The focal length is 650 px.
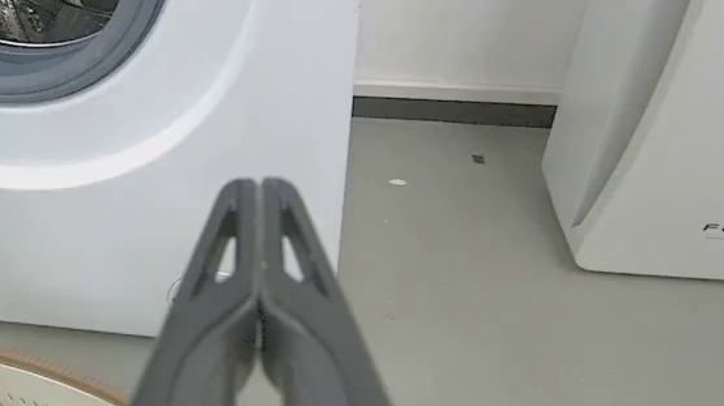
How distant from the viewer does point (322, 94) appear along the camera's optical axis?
1.599ft

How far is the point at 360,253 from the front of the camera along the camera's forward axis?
2.847ft

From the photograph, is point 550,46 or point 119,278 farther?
point 550,46

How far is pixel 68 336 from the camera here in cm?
70.0

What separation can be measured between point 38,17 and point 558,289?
0.750 m

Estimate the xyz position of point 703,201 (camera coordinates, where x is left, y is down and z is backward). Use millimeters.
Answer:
(-365, -4, -768)

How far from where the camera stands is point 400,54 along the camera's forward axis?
1020 mm

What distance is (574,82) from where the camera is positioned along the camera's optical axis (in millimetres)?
861

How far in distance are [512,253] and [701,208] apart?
0.219m

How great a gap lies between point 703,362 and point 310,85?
1.872 feet

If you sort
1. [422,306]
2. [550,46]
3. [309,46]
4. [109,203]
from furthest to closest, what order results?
1. [550,46]
2. [422,306]
3. [109,203]
4. [309,46]

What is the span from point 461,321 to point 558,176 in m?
0.256

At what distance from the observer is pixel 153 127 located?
0.525 m

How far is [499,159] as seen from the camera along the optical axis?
3.452ft

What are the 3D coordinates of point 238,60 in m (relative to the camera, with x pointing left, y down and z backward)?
(0.093, -0.109, -0.474)

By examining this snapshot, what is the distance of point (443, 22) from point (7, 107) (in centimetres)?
66.5

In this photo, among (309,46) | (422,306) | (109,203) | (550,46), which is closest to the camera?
(309,46)

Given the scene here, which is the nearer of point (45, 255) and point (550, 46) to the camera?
point (45, 255)

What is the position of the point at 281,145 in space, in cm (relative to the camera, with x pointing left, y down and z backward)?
(6.6, -4.7, -51.7)

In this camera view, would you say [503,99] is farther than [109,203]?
Yes

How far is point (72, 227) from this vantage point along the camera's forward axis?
0.582 meters

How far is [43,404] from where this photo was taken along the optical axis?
53.0cm

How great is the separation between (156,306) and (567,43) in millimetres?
726
